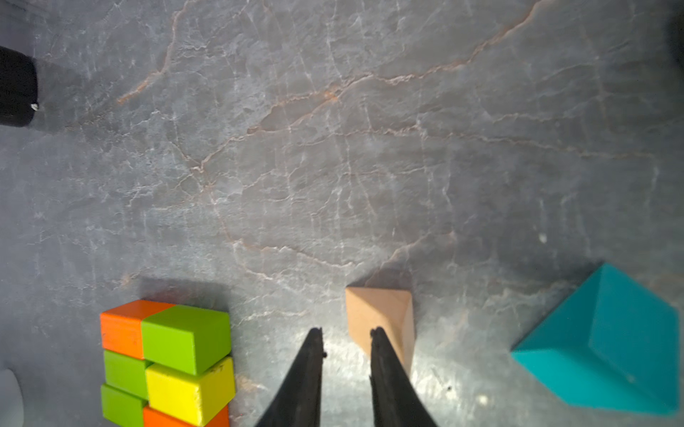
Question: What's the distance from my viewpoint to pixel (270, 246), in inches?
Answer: About 6.8 inches from the camera.

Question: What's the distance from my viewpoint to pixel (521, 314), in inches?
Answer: About 4.6 inches from the camera.

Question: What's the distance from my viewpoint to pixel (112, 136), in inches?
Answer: About 9.6 inches from the camera.

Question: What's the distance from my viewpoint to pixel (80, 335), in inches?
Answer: About 11.3 inches from the camera.

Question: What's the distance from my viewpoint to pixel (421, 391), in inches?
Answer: About 5.4 inches from the camera.

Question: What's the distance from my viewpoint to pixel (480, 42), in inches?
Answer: About 4.7 inches from the camera.

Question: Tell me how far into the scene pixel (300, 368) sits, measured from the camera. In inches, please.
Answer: It's 2.8 inches away.

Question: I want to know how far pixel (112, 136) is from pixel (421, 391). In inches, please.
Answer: 13.5 inches

